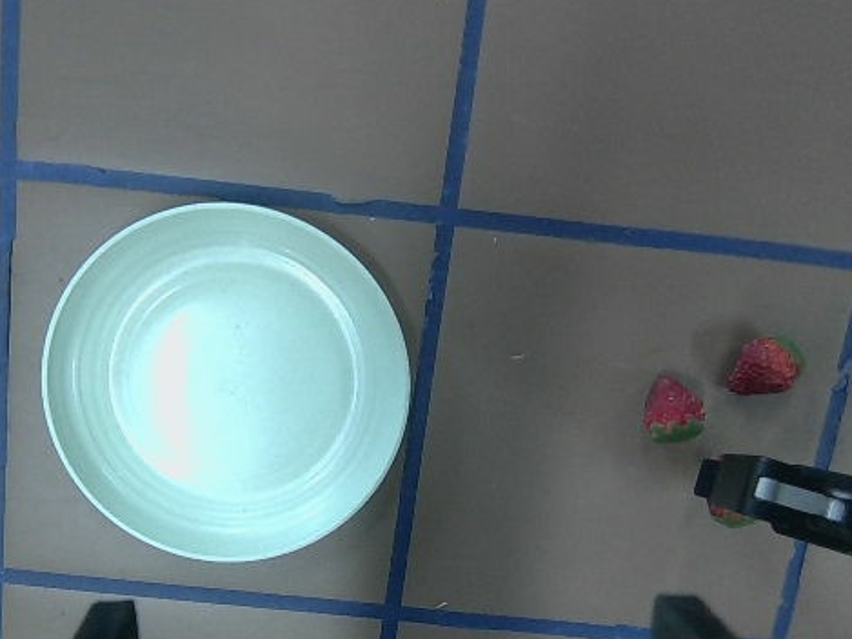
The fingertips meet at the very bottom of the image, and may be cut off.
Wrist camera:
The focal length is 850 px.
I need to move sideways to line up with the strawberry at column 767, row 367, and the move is 8.5 in right.
